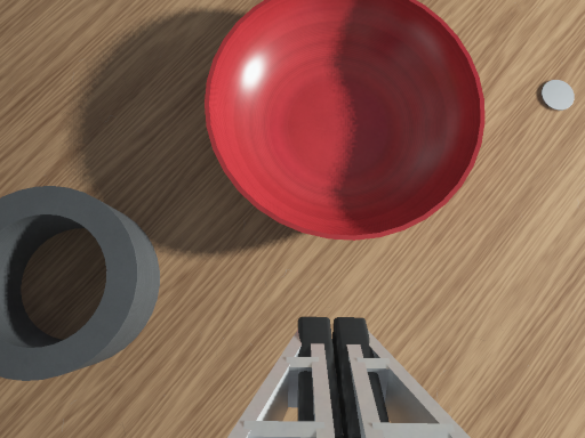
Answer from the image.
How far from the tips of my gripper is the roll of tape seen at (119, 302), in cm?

17.5 centimetres away.

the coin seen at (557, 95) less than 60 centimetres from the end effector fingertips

Yes

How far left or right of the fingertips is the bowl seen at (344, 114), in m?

For the bowl seen at (344, 114): 0.027 metres right.

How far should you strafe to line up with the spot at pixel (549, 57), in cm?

About 19.1 centimetres right, I think.

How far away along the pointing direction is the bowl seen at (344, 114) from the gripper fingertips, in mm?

235 millimetres or so.

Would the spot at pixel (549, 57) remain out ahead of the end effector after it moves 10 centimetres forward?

Yes

